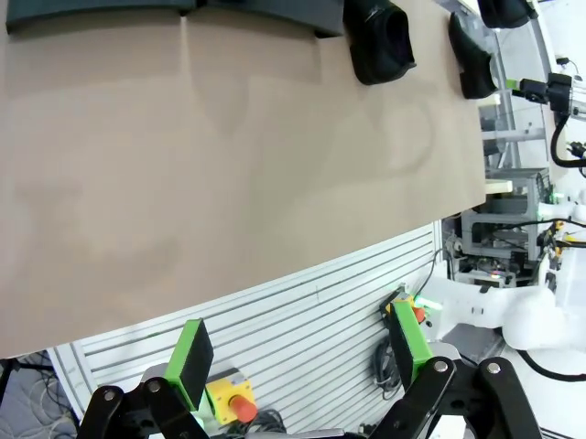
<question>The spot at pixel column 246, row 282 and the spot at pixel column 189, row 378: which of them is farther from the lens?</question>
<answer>The spot at pixel column 246, row 282</answer>
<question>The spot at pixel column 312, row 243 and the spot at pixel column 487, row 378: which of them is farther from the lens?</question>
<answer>The spot at pixel column 312, row 243</answer>
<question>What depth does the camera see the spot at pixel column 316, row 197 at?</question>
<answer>Approximately 0.501 m</answer>
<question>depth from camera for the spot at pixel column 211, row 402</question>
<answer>Approximately 0.535 m</answer>
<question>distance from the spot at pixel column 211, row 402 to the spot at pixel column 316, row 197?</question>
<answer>Approximately 0.412 m</answer>
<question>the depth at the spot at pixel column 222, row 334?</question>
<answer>Approximately 0.569 m</answer>
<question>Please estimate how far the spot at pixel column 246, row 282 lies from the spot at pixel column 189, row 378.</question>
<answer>Approximately 0.321 m</answer>
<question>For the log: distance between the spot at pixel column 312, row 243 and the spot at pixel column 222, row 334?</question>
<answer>Approximately 0.240 m</answer>
